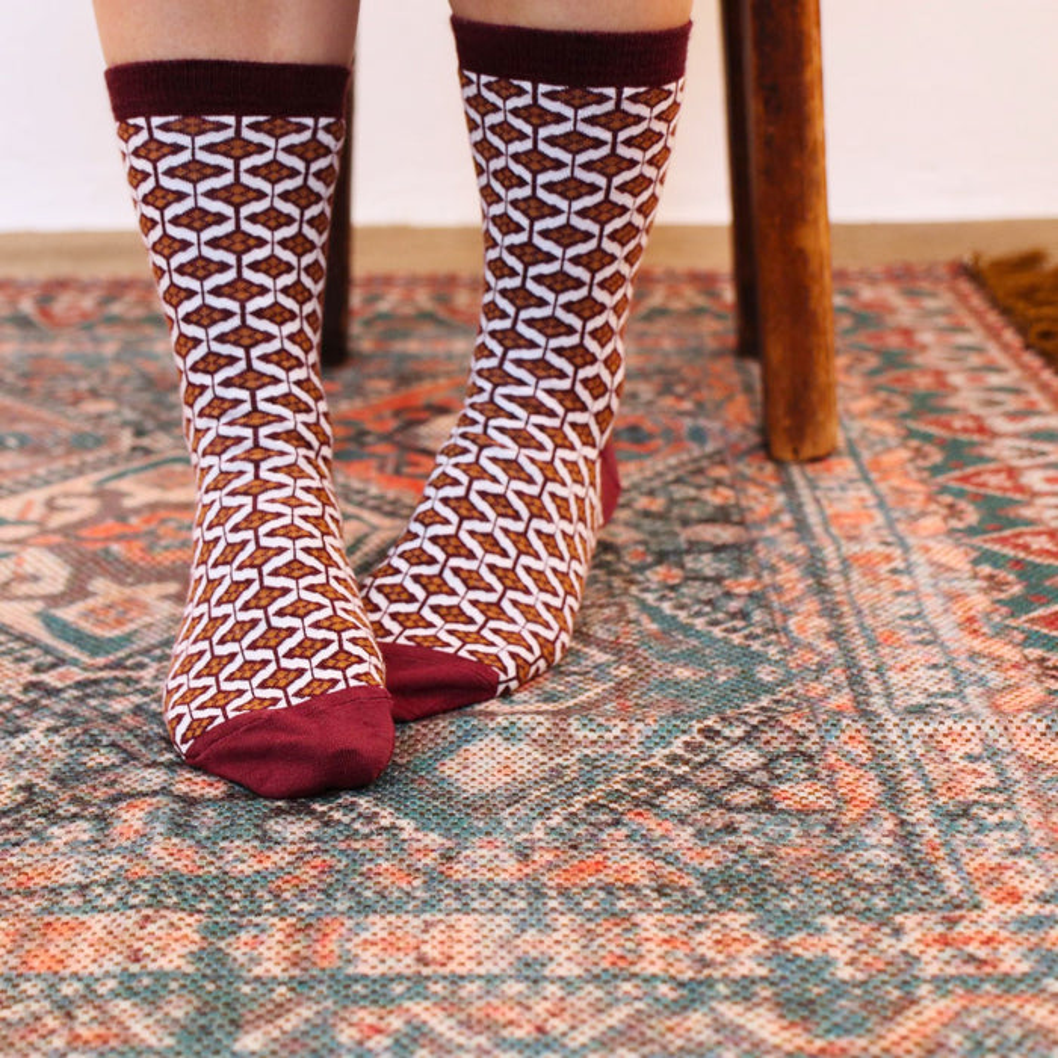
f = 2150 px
Prompt: Along whichever side is longest, how long is the burgundy ribbed sock cuff near column 227, row 89? Tell me briefly.
Response: About 10.2 centimeters.

Prompt: Distance of the burgundy sock toe near column 303, row 745 relative to the burgundy ribbed sock cuff near column 227, row 89? Tell me briefly.
Response: Around 28.7 centimeters, point to point.

Prompt: Let me know the depth of the patterned sock near column 253, row 423. Tell me briefly.
Response: The patterned sock near column 253, row 423 sits about 97.1 centimeters away.

